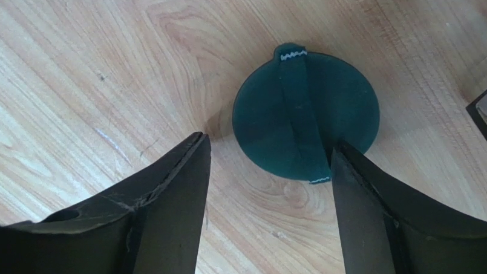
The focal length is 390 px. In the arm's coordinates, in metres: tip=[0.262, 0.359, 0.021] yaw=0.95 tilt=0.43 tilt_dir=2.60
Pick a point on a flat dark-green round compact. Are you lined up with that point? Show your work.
Flat dark-green round compact: at (306, 112)
Where the gripper would land: (270, 147)
Offset right in the picture: about 0.013 m
Offset up in the picture: about 0.019 m
Picture right, in the arm's axes = (cos(yaw), sin(yaw)) = (cos(0.95), sin(0.95)) = (0.582, 0.813)
Picture up, in the arm's axes = (-sin(yaw), cos(yaw)) = (-0.813, 0.582)
Move = offset right * picture right + offset up * picture up = 0.013 * (0.582, 0.813) + 0.019 * (-0.813, 0.582) = (-0.008, 0.022) m
Target = tip + move = (0.262, 0.359) + (-0.008, 0.022) = (0.254, 0.381) m
Distance to move = sqrt((-0.008)^2 + 0.022^2) = 0.023 m
Lined up (within 0.02 m)? 0.023 >= 0.02, so no
